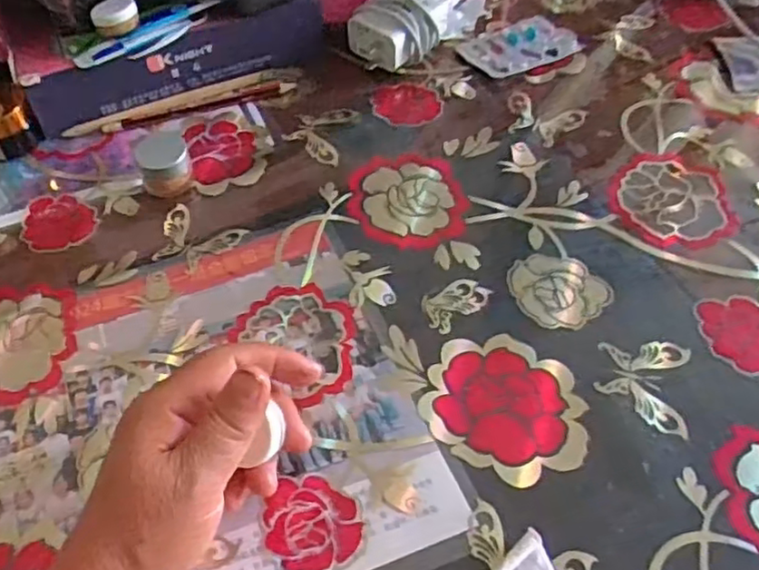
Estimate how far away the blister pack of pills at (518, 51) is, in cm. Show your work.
Edge pixels: (469, 64), (571, 30)
Actual size ~ 8.0 cm
Size in the image = sqrt((571 - 469)**2 + (64 - 30)**2) = 108 px
Focal length ~ 660 px
Distance from the camera = focal length * actual size / size in the image = 660 * 8.0 / 108 = 48.9 cm
